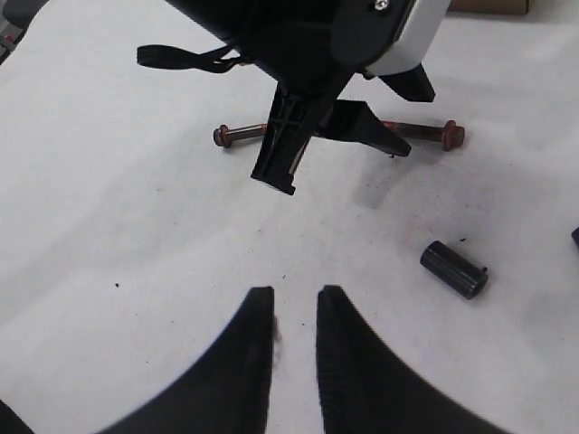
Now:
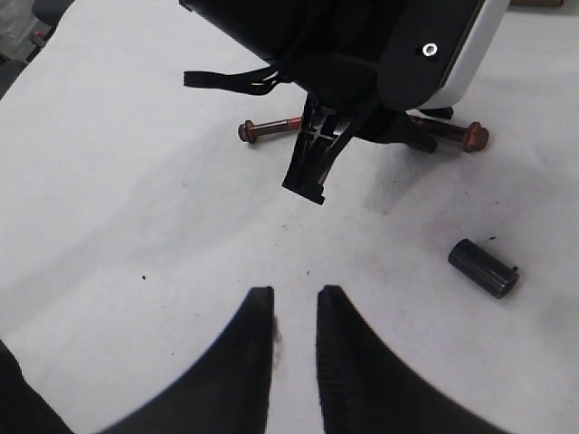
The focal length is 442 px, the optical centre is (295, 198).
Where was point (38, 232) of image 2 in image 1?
[6, 240]
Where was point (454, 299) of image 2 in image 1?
[427, 301]
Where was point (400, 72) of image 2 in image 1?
moved
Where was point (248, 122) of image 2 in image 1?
[223, 127]
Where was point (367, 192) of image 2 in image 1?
[342, 195]
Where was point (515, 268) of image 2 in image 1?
[484, 268]
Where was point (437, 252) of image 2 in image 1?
[410, 254]
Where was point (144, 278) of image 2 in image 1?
[117, 285]
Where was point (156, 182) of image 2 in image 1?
[129, 187]
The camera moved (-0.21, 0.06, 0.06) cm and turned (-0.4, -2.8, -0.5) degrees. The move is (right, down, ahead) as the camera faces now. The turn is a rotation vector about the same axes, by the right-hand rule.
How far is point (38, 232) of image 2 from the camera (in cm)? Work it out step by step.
Same point in image 1: (6, 240)
Lens distortion: small
With the camera's turn undone = (6, 240) rotated by (0.4, 2.8, 0.5) degrees = (36, 233)
Disparity in x = 36 - 38 = -2 px, too small to triangulate
Depth ~ 45.4 cm
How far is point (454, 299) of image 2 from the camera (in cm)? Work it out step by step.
Same point in image 1: (427, 301)
Lens distortion: small
With the camera's turn undone = (427, 301) rotated by (0.4, 2.8, 0.5) degrees = (450, 301)
Disparity in x = 450 - 454 = -4 px, too small to triangulate
Depth ~ 25.4 cm
